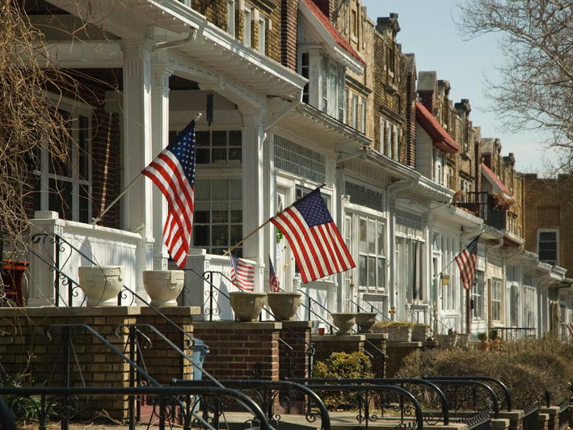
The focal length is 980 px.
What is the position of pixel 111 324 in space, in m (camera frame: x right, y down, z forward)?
(-1.81, 1.13, 10.17)

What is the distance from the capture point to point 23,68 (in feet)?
31.2

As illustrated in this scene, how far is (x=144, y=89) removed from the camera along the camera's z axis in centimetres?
1309

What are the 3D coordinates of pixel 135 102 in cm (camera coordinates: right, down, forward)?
(-202, -150, 1312)

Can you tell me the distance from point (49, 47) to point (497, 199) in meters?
31.3

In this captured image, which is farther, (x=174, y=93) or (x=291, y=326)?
(x=174, y=93)

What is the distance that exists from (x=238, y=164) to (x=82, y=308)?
8781mm

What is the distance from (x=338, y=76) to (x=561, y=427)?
10.4 m

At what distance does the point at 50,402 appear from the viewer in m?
8.98

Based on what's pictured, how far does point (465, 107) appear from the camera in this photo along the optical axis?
41998mm

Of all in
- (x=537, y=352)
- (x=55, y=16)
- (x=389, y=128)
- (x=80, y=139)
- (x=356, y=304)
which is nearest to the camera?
(x=55, y=16)

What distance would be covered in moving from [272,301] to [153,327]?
5544mm

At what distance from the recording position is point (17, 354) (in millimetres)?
10134

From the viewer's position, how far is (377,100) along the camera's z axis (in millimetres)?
27448

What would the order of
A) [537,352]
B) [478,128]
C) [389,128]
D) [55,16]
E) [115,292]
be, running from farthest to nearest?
[478,128]
[389,128]
[537,352]
[55,16]
[115,292]

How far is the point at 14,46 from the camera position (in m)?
8.97

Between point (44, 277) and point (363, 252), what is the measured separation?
1482 cm

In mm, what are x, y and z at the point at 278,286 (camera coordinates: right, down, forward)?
(-145, 1282, 17596)

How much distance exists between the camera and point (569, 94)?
25359 millimetres

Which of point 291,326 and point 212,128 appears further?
point 212,128

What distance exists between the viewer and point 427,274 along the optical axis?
30.9 metres

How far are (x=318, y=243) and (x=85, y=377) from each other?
6.79 metres

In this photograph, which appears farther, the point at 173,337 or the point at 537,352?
the point at 537,352
